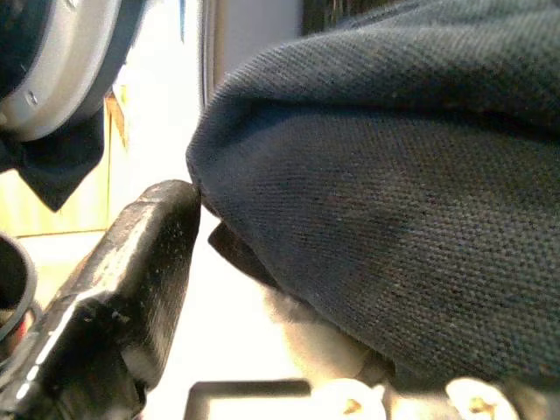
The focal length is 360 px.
Comparing how far the surface at x=436, y=130 and the surface at x=262, y=220 are from the camera, the nearer is the surface at x=436, y=130.
The straight-line distance between the surface at x=373, y=156 and the surface at x=148, y=210 is 46 mm.
The camera sees the surface at x=415, y=19 at a depth of 68 mm.
Seen from the camera, the surface at x=373, y=156 lies at a depth of 68 mm.
The surface at x=436, y=130 and the surface at x=14, y=71 sit about 305 mm from each other.
Given the surface at x=14, y=71 and the surface at x=200, y=140, the farther one from the lens is the surface at x=14, y=71.
The surface at x=148, y=210 lies at roughly 72 mm from the camera.
